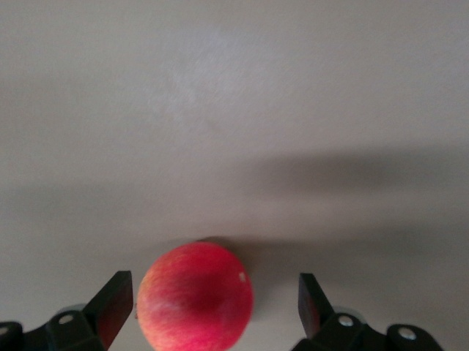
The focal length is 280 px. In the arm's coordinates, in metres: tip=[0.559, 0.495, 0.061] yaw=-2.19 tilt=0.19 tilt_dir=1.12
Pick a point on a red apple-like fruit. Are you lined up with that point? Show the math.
Red apple-like fruit: pixel (194, 299)
Spot straight below the gripper: (226, 260)
Error right in the image ≈ -0.016 m
Error up in the image ≈ -0.017 m
Image right, in the arm's axes = (cos(yaw), sin(yaw)) = (cos(-2.19), sin(-2.19)) = (-0.580, -0.814)
Image up, in the arm's axes = (-sin(yaw), cos(yaw)) = (0.814, -0.580)
Move = error right × image right + error up × image up = -0.016 × (-0.580, -0.814) + (-0.017) × (0.814, -0.580) = (-0.005, 0.023) m
Goal = tip + move = (0.559, 0.495) + (-0.005, 0.023) = (0.554, 0.518) m
Distance to move = √((-0.005)² + 0.023²) = 0.024 m
Lined up (within 0.02 m)? 0.024 ≥ 0.02, so no
